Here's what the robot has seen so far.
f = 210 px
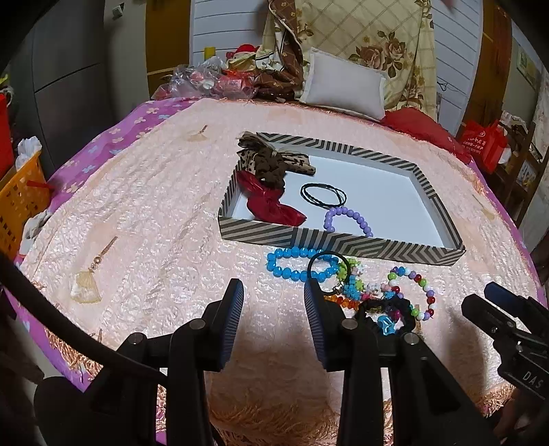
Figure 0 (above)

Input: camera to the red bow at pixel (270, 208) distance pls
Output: I'd say 24 centimetres.
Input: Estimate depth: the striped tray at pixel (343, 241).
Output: 21 centimetres from the camera.
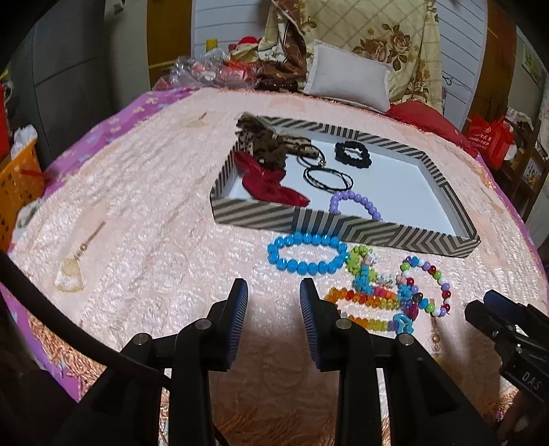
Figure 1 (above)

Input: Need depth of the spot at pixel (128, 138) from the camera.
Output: 35 centimetres, roughly.
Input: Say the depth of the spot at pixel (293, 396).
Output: It's roughly 11 centimetres from the lens.
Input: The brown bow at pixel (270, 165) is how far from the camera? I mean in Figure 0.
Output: Approximately 28 centimetres.
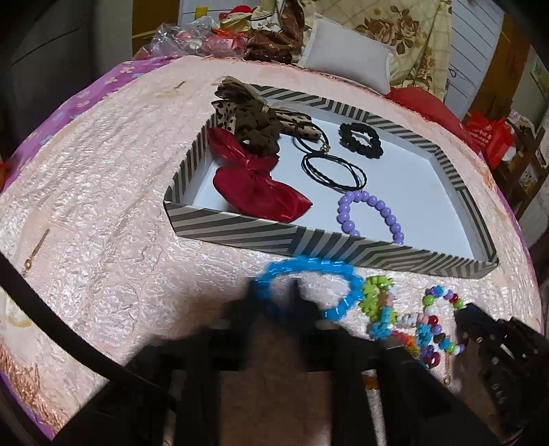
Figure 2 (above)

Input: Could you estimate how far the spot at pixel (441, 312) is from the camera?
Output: Close to 13 centimetres.
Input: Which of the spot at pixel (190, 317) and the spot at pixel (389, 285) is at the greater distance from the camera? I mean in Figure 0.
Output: I'd go with the spot at pixel (389, 285).
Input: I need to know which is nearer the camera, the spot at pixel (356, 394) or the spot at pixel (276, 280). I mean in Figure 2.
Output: Closer: the spot at pixel (356, 394)
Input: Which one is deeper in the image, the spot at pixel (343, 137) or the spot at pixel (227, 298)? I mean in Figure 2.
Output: Probably the spot at pixel (343, 137).
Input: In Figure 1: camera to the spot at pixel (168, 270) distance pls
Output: 17 centimetres, roughly.
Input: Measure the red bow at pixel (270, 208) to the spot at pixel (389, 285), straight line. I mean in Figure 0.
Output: My estimate is 16 centimetres.
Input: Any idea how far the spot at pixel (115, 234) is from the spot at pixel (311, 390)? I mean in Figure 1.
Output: It comes to 24 centimetres.
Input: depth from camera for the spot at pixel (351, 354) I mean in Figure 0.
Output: It's about 6 centimetres away.
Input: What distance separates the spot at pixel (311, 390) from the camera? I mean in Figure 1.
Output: Looks like 12 centimetres.
